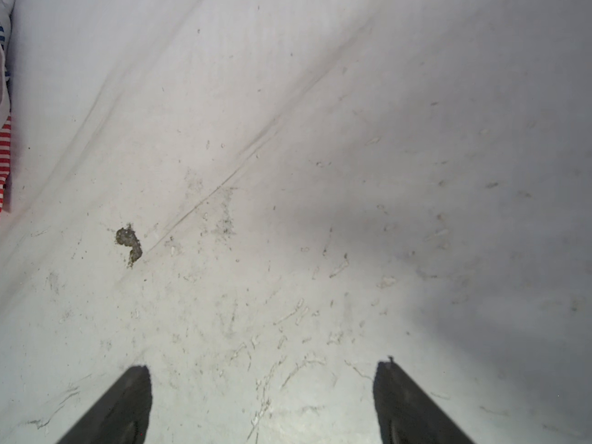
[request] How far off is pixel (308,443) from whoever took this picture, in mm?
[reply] 140 mm
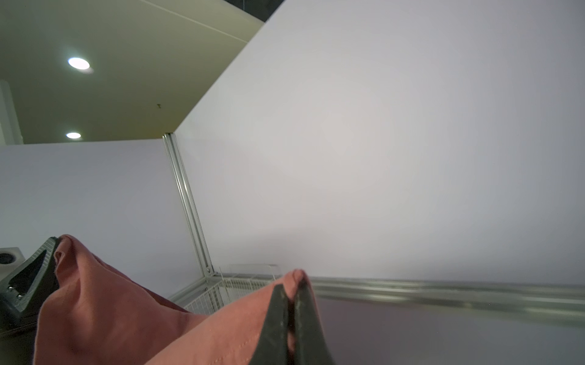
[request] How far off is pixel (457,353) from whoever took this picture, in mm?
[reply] 336 mm
